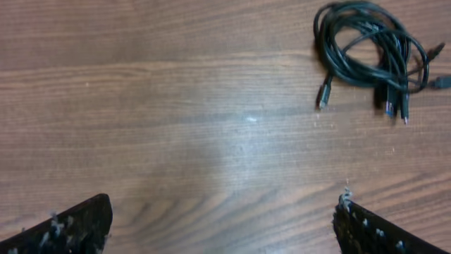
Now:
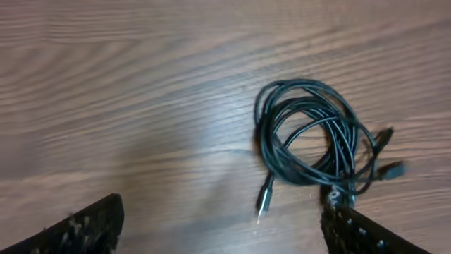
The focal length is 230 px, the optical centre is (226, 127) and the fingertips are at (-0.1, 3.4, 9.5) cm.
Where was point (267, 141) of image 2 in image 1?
[328, 44]
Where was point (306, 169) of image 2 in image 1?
[364, 67]
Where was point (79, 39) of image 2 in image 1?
out of view
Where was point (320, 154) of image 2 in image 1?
[373, 64]
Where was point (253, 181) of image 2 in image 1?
[313, 81]
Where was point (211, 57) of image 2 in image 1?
out of view
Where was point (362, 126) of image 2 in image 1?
[413, 39]
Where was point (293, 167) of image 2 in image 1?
[353, 65]
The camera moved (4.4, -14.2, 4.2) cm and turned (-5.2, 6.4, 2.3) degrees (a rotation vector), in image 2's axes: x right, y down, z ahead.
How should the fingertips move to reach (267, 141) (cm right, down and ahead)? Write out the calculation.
Same point in image 1: (328, 44)
Lens distortion: small
Corrected for the turn = (328, 44) rotated by (5.2, -6.4, -2.3) degrees = (298, 20)
Parallax in y = 20 - 141 = -121 px
Pixels from centre = 20 - 127 = -107 px
Depth = (focal length * move down - pixels from centre * move ahead) / parallax = (230 * (-14.2) - (-107) * 4.2) / (-121) = (-3266 - (-449.4)) / (-121) = -2816.6 / (-121) = 23.3 cm
Right of the camera = (x - centre x) * depth / focal length = (267 - 226) * 23.3 / 230 = 4.2 cm
Down from the camera = (y - centre y) * depth / focal length = (141 - 127) * 23.3 / 230 = 1.4 cm
Offset = (right, down, depth) - fingertips = (4.2, 1.4, 23.3) - (-0.1, 3.4, 9.5) = (4.3, -2.0, 13.8) cm
If I closed now, would that point be between the fingertips? no
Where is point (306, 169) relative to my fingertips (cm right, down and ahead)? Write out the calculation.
Same point in image 1: (364, 67)
Lens distortion: small
Corrected for the turn = (364, 67) rotated by (5.2, -6.4, -2.3) degrees = (332, 43)
Parallax in y = 43 - 169 = -126 px
Pixels from centre = 43 - 127 = -84 px
Depth = (focal length * move down - pixels from centre * move ahead) / parallax = (230 * (-14.2) - (-84) * 4.2) / (-126) = (-3266 - (-352.8)) / (-126) = -2913.2 / (-126) = 23.1 cm
Right of the camera = (x - centre x) * depth / focal length = (306 - 226) * 23.1 / 230 = 8.0 cm
Down from the camera = (y - centre y) * depth / focal length = (169 - 127) * 23.1 / 230 = 4.2 cm
Offset = (right, down, depth) - fingertips = (8.0, 4.2, 23.1) - (-0.1, 3.4, 9.5) = (8.1, 0.8, 13.6) cm
If I closed now, would that point be between the fingertips? no
